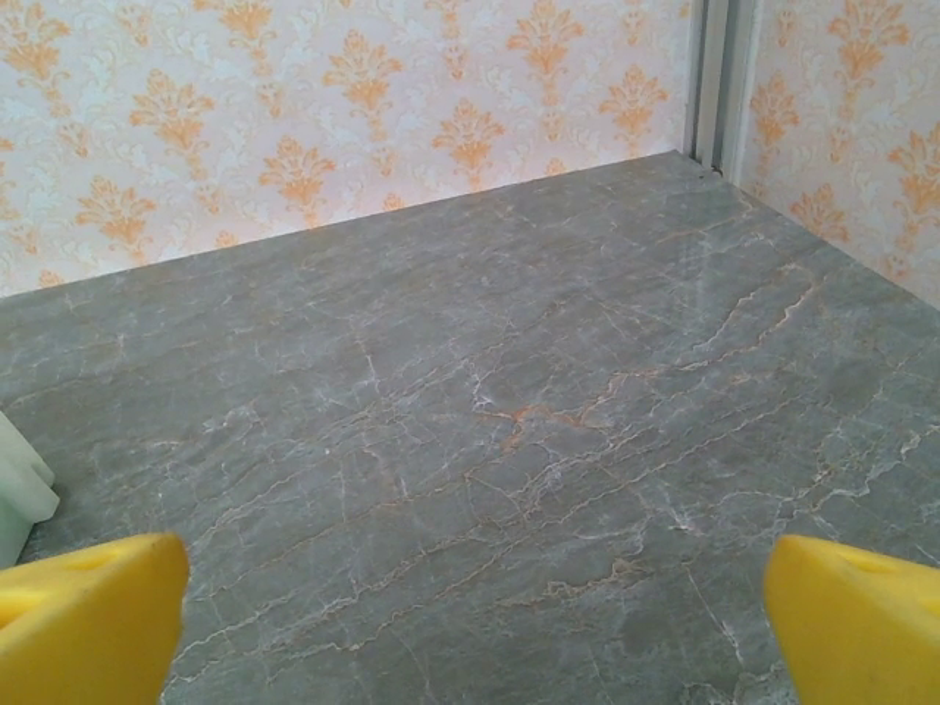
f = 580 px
(1) In the photo, does the containers at 22,485 appear to the left of the hand? Yes or no?
Solution: Yes.
(2) For this image, determine the depth of the containers at 22,485. I need it in cm. Just the number.
Solution: 23.2
